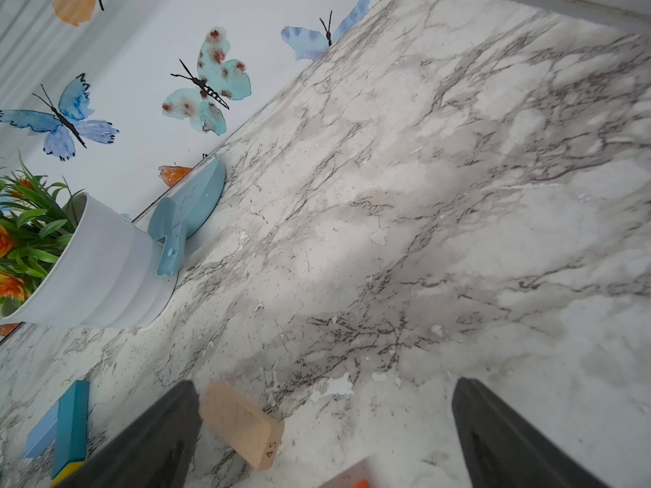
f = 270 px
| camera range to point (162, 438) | 8.0 cm |
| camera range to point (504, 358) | 15.1 cm |
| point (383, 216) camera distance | 22.9 cm |
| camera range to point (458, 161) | 21.7 cm |
